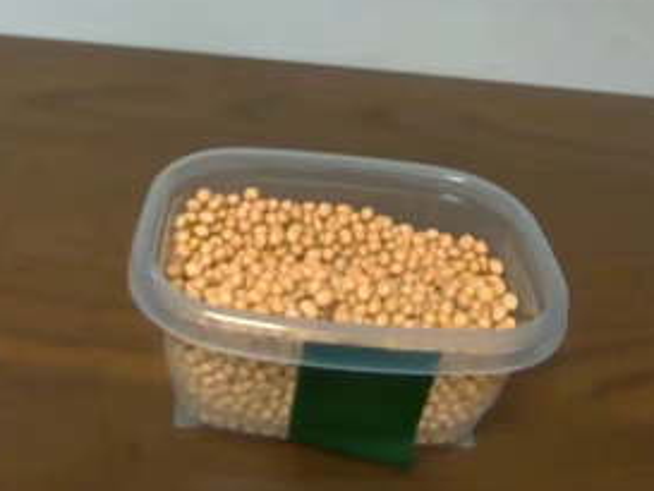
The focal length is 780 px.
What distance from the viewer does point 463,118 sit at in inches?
21.88

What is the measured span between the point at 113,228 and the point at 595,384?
0.795ft

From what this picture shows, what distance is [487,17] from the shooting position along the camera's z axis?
60.2cm

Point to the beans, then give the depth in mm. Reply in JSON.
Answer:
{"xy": [341, 262], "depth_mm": 310}

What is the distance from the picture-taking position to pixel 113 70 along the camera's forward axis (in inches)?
21.94

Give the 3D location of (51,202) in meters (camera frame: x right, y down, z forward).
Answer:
(-0.149, -0.024, 0.412)

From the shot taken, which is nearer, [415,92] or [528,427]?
[528,427]

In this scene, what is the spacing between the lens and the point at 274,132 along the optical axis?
50.3cm

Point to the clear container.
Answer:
[540,329]

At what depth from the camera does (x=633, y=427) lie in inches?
13.07

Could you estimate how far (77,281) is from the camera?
1.194ft

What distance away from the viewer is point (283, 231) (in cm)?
32.2

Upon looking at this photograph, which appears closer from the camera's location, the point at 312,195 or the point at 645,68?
the point at 312,195

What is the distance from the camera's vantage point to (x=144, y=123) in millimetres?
497

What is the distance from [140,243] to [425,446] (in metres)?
0.135

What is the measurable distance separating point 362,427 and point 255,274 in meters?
0.069

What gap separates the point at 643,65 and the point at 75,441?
538mm

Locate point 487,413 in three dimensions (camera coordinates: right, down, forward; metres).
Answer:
(0.065, 0.068, 0.329)
